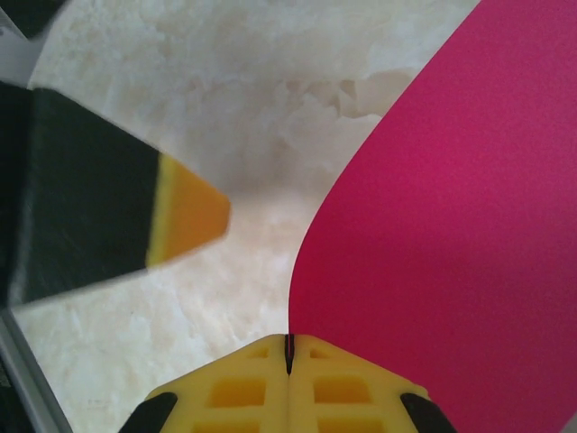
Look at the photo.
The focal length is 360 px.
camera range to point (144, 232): 103 mm.
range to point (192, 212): 114 mm.
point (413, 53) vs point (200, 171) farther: Point (200, 171).
